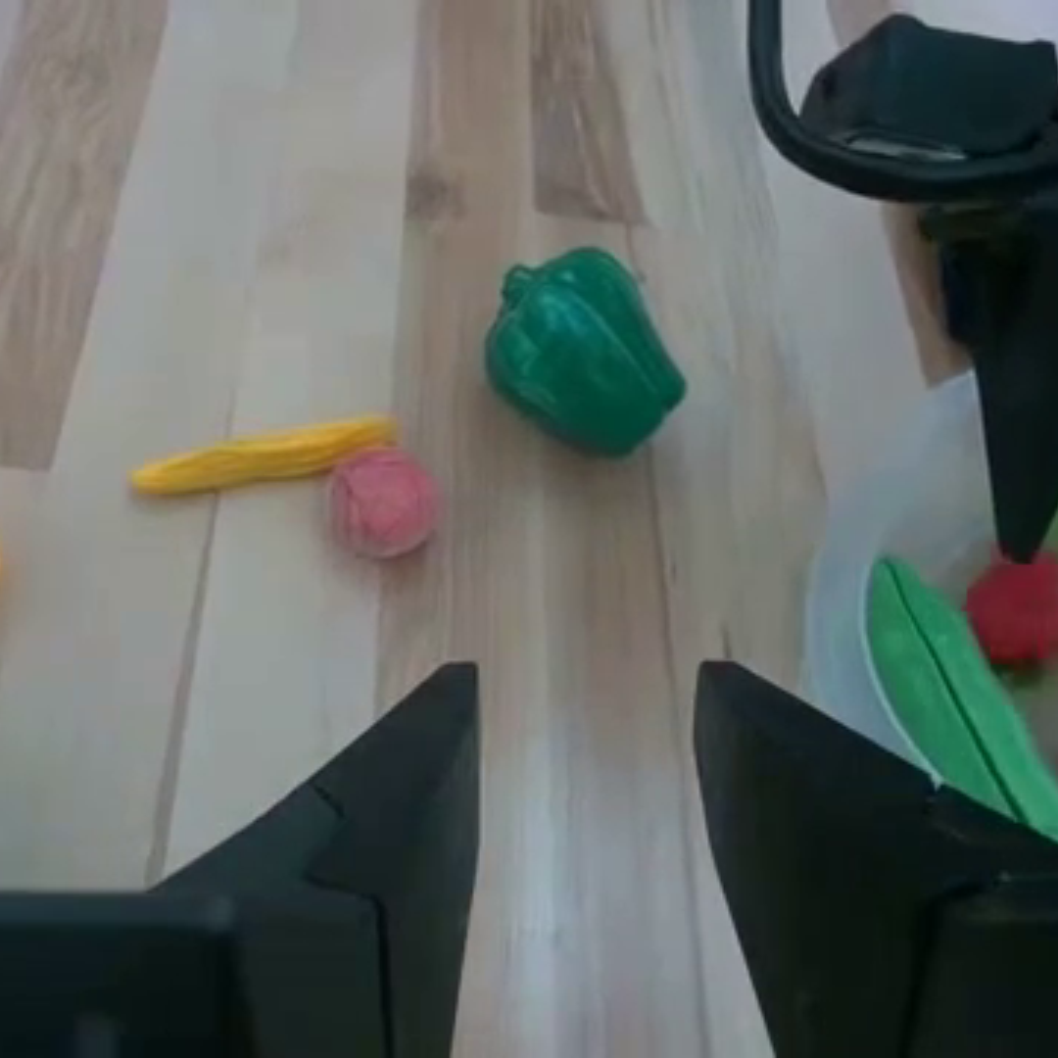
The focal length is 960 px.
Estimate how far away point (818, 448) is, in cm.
29.6
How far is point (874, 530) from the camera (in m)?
0.239
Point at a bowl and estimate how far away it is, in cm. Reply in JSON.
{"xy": [912, 515], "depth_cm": 24.5}
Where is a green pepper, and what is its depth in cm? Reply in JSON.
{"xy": [577, 362], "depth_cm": 24.9}
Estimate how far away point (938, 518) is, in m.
0.251
